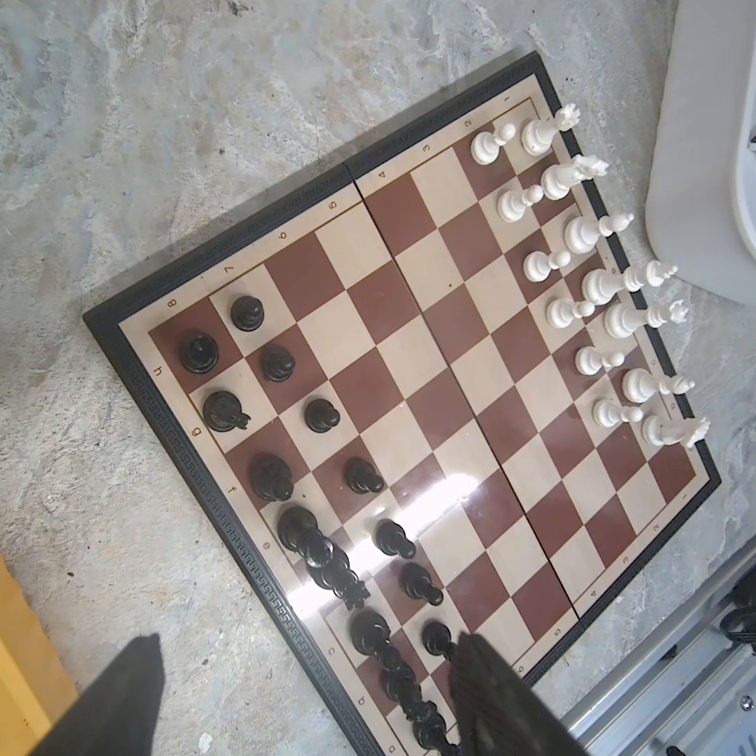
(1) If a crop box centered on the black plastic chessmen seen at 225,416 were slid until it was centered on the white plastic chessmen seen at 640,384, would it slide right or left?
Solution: right
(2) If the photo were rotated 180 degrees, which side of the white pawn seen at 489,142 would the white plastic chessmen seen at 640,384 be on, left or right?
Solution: left
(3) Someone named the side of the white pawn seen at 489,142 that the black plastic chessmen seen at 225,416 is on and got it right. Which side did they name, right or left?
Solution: left
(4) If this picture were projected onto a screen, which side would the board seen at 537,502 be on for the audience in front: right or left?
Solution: right
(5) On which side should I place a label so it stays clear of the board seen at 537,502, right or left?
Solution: left
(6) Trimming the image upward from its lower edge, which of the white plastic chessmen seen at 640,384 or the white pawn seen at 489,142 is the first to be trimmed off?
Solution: the white plastic chessmen
